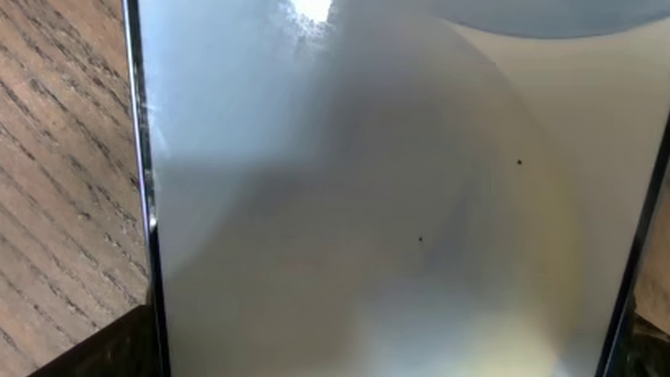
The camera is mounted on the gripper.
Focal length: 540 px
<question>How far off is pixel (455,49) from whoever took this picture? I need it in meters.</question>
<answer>The range from the camera to pixel (455,49) is 0.066 m.</answer>
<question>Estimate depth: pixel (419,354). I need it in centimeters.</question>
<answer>The range from the camera to pixel (419,354) is 8.7 cm.</answer>
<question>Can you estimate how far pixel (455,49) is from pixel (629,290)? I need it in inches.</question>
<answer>The distance of pixel (629,290) from pixel (455,49) is about 1.8 in.</answer>
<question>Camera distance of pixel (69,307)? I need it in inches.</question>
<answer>Pixel (69,307) lies at roughly 4.2 in from the camera.</answer>
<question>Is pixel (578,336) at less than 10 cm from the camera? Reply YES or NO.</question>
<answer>YES.</answer>
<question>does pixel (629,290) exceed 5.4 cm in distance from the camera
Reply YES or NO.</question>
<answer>YES.</answer>
